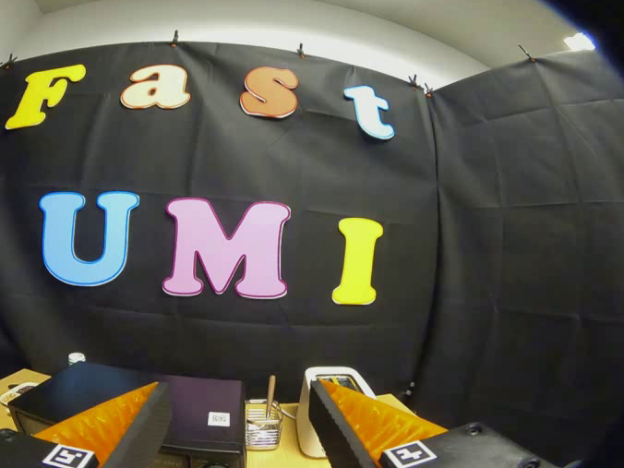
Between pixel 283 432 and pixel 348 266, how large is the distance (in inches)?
23.40

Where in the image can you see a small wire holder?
(262, 426)

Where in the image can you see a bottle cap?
(76, 358)

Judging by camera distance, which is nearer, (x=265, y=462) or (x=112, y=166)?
(x=265, y=462)

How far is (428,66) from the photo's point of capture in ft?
4.236

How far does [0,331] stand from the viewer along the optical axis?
0.505 metres

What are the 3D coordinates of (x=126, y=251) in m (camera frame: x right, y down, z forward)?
(-0.520, 0.050, 0.742)

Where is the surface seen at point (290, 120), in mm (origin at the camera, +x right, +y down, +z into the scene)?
(-56, -444, 968)

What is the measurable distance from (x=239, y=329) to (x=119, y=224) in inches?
19.74

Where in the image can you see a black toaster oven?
(186, 436)

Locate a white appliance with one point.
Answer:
(310, 423)

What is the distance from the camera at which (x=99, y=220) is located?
72.5 centimetres

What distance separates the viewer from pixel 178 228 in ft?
2.630

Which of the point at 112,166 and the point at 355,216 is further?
the point at 355,216

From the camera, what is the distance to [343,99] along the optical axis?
3.466 ft

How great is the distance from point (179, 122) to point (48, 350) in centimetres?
94.5

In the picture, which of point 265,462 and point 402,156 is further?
point 402,156

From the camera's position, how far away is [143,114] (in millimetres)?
805

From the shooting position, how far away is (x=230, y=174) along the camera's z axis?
0.874 m

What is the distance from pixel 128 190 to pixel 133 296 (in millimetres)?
364

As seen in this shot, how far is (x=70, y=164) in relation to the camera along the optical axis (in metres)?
0.703
